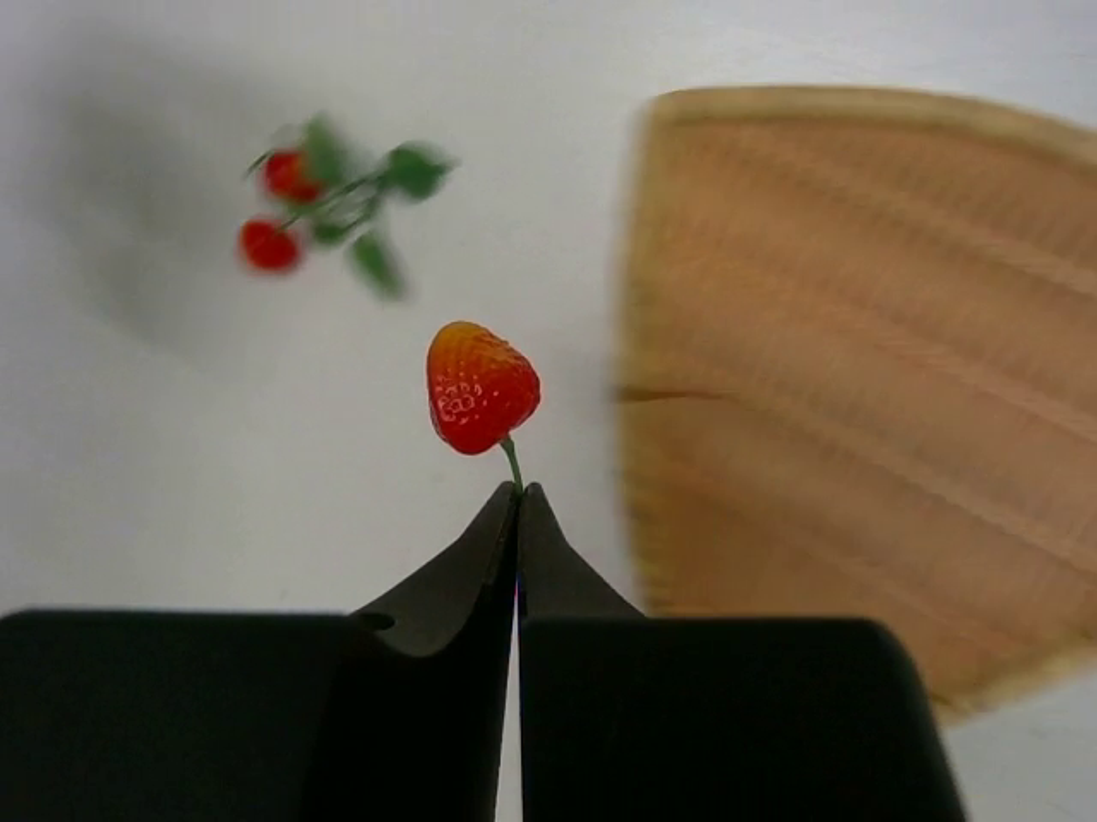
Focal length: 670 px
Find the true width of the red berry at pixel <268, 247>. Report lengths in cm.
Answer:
3.1 cm
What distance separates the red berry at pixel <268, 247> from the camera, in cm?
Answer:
30.9 cm
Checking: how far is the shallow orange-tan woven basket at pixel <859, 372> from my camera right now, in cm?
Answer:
22.9 cm
